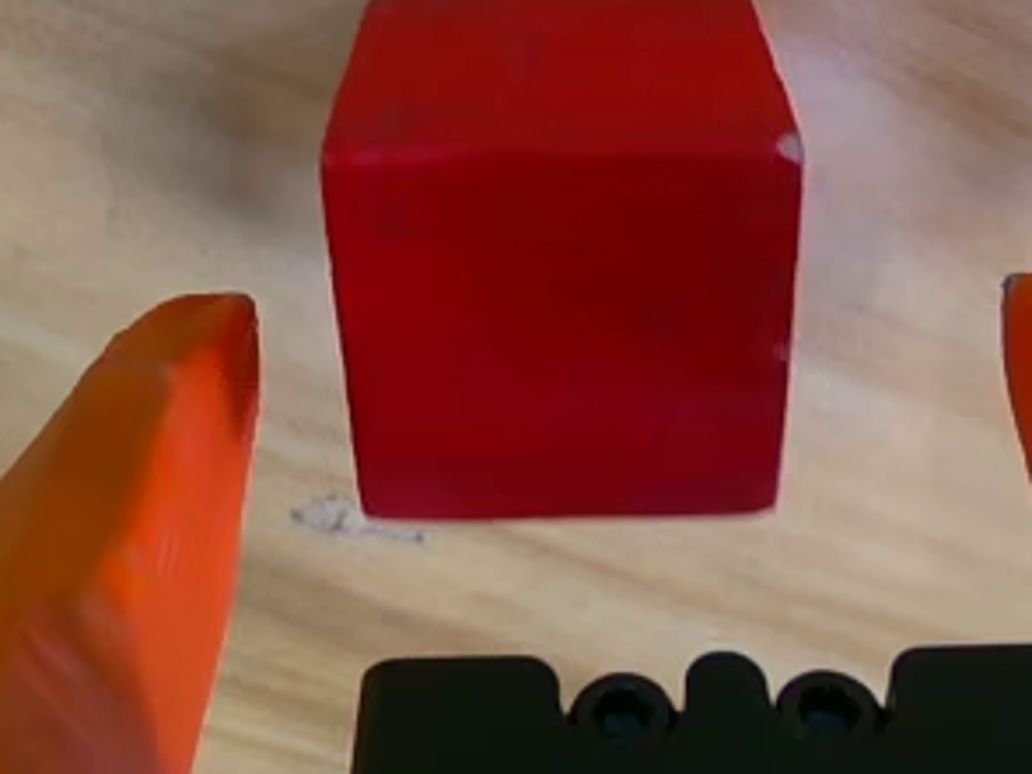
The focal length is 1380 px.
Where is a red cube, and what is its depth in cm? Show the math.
Pixel: (561, 169)
Opposite edges: (331, 256), (797, 247)
Span in the image = sqrt((797 - 331)^2 + (256 - 247)^2) = 466 px
Actual span ≈ 3.9 cm
Depth = focal length * actual span / span in the image = 1380 * 3.9 / 466 = 11.5 cm
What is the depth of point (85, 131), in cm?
15.6
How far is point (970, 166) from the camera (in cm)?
15.8
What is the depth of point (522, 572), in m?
0.191
